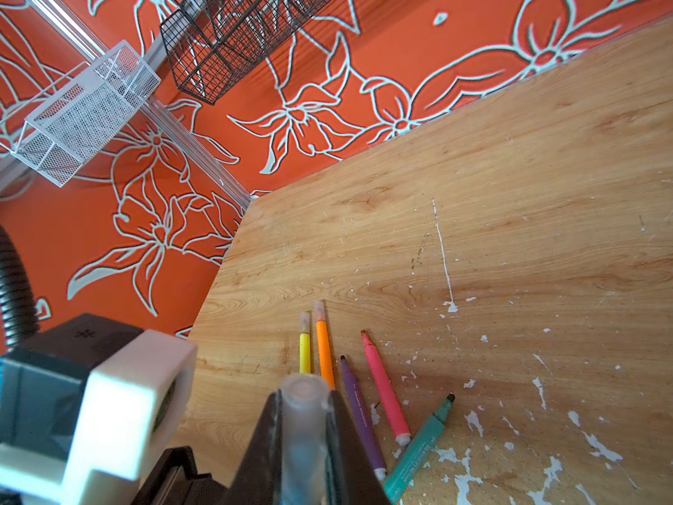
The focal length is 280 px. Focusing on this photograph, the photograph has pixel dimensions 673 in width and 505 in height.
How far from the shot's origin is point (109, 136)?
1.530ft

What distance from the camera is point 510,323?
0.987ft

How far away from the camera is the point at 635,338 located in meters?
0.25

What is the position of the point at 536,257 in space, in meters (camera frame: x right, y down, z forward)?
(0.206, 0.004, 0.321)

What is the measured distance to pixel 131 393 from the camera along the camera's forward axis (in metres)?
0.07

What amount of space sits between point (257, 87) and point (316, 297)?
0.45 metres

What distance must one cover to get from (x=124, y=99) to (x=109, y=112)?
5.2 centimetres

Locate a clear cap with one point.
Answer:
(304, 392)

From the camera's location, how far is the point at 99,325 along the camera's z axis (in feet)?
0.30

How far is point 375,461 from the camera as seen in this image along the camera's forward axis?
0.28 meters

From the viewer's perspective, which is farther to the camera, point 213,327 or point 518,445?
point 213,327

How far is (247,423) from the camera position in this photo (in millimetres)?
401

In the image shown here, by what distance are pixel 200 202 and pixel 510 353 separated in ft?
2.46

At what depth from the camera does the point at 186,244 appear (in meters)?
0.70

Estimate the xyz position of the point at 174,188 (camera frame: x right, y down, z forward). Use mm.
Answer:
(-427, -158, 692)

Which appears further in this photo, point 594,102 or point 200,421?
point 200,421

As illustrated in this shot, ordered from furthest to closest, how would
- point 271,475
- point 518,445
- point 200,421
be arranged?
1. point 200,421
2. point 518,445
3. point 271,475
